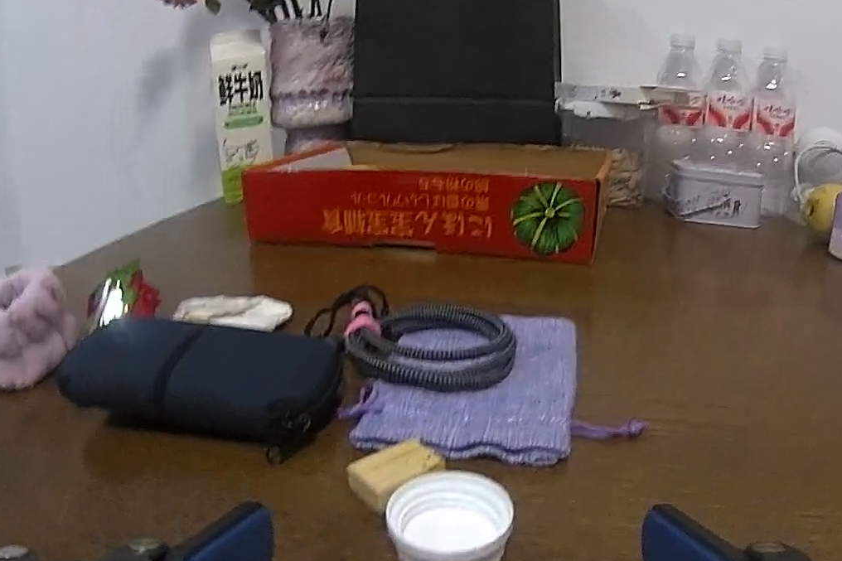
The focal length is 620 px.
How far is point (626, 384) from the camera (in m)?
0.311
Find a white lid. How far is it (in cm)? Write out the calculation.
Position in the image: (452, 520)
Opposite edges: (387, 526), (512, 526)
Size in the image = 512 − 387 = 125 px
Actual size ≈ 4.0 cm
Distance = focal length × actual size / size in the image = 620 × 4.0 / 125 = 19.8 cm
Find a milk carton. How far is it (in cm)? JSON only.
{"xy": [240, 90], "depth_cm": 70.5}
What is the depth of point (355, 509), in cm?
22.3
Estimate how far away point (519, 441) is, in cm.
25.1
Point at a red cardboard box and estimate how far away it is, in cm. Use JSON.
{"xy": [534, 202], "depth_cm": 47.9}
